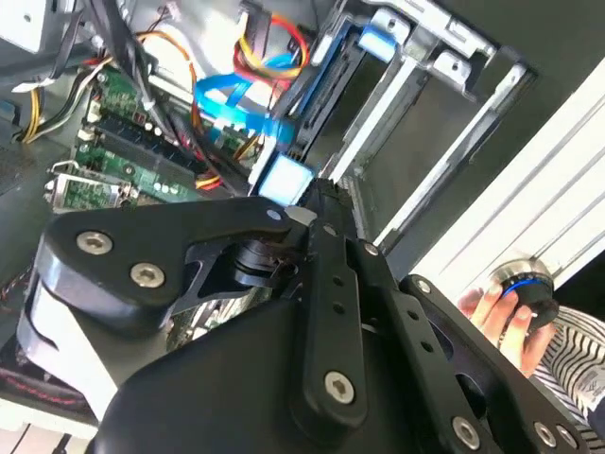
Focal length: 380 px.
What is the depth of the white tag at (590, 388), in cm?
58.4
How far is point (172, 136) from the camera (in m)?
0.287
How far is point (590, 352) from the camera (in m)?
0.626
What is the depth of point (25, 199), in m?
0.316
